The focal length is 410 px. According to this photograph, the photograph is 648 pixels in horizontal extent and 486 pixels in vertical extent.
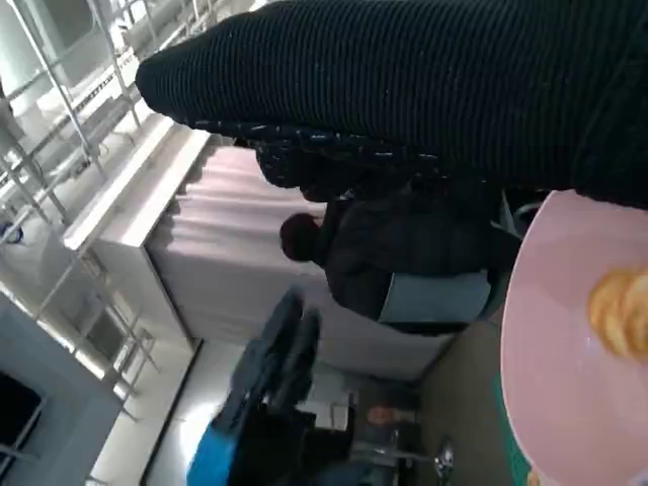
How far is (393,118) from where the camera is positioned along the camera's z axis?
7.1cm

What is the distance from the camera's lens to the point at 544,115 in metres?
0.061

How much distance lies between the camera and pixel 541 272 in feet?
0.905

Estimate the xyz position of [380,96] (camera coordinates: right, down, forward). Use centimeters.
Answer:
(1.0, -2.5, 7.0)

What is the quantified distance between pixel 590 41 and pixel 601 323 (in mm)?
243

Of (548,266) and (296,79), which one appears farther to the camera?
(548,266)

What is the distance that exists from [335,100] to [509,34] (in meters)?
0.029

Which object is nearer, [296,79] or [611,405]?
[296,79]

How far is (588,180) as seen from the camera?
6.3cm

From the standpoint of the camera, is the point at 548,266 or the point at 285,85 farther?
the point at 548,266

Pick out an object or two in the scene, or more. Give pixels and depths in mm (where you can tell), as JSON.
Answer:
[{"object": "glove", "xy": [425, 91], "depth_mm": 67}, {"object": "person", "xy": [405, 254]}, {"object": "bowl", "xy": [567, 354], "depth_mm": 267}]

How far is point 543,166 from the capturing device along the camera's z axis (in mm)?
65

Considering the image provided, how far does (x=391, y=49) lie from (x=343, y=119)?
0.014m

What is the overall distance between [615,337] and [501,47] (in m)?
0.242

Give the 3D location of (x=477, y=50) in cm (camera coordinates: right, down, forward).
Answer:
(2.4, -3.0, 6.3)

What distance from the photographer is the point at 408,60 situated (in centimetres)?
6.7

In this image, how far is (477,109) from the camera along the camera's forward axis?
65 millimetres

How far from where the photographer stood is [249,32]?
0.077m
